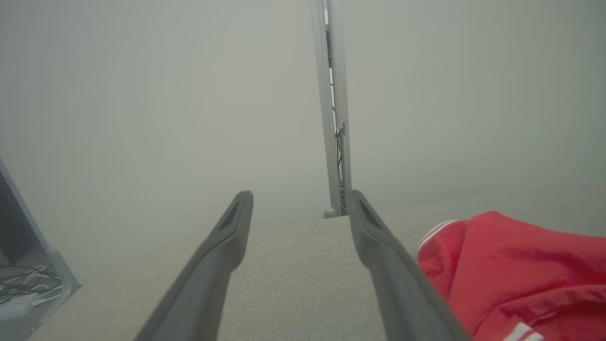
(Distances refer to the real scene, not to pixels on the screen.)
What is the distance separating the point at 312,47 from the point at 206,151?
1.325 feet

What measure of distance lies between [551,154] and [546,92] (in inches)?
8.32

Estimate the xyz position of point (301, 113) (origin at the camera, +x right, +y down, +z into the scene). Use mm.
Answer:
(-5, -157, 653)

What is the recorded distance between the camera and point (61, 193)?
682 mm

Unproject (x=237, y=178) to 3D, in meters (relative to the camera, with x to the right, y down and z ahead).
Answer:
(-0.196, 0.026, 0.700)

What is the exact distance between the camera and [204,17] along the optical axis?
0.572 metres

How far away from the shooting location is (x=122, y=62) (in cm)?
58.9

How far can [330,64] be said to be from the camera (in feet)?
2.087

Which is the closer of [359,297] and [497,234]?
[497,234]

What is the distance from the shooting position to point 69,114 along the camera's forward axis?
61.6cm

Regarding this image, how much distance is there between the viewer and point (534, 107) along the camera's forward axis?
2.229 ft

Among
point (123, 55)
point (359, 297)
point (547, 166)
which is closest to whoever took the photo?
point (359, 297)

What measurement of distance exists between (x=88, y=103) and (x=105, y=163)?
168 millimetres

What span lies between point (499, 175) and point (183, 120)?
0.990 metres

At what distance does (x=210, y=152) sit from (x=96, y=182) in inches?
14.34

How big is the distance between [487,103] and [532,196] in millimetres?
360

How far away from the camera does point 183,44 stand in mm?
587

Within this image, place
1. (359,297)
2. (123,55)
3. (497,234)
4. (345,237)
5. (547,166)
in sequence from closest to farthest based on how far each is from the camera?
(497,234) < (359,297) < (345,237) < (123,55) < (547,166)

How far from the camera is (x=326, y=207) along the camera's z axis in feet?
2.457

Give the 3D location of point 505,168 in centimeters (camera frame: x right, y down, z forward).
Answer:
(65.9, -0.6, 73.7)

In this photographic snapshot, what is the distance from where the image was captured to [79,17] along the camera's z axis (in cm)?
55.2

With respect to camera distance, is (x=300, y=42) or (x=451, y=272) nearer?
(x=451, y=272)
